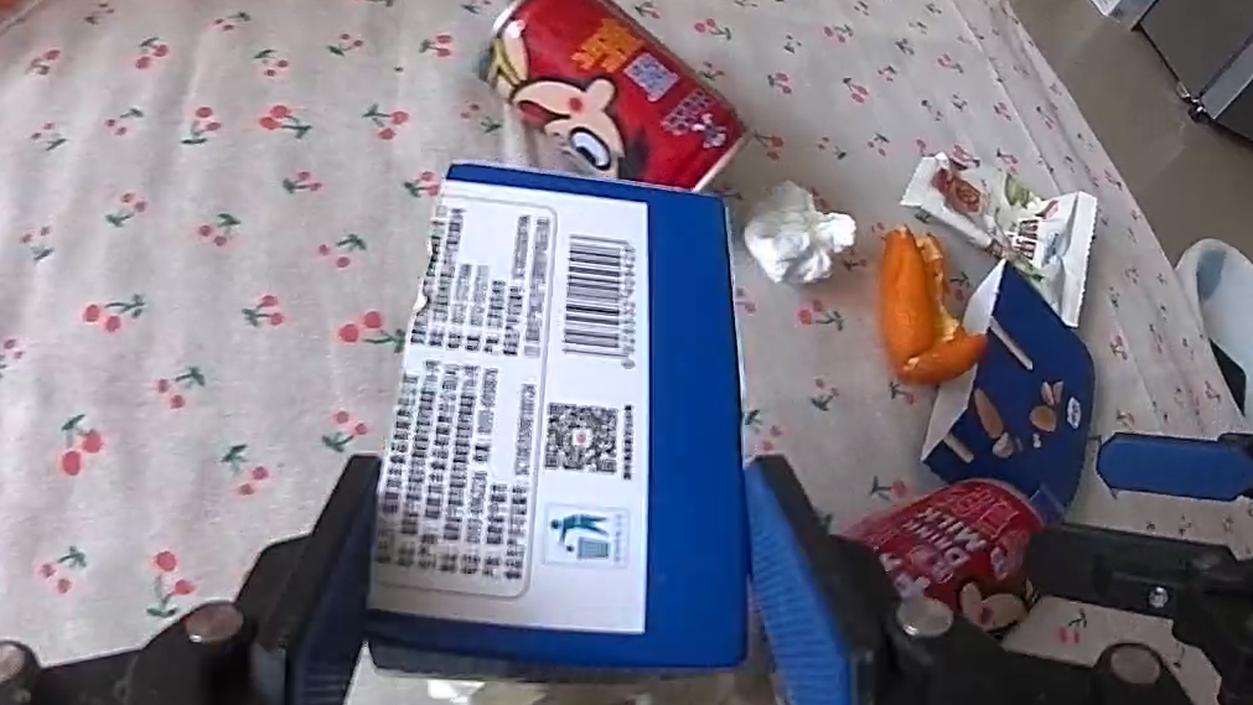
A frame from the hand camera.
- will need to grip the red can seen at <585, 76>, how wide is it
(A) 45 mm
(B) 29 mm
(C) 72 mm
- A
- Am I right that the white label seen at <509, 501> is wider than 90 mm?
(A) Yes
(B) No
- B
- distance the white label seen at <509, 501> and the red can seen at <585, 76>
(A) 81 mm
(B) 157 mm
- B
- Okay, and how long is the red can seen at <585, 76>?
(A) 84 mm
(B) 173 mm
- A
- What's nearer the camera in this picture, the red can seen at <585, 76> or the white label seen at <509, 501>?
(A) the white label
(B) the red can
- A
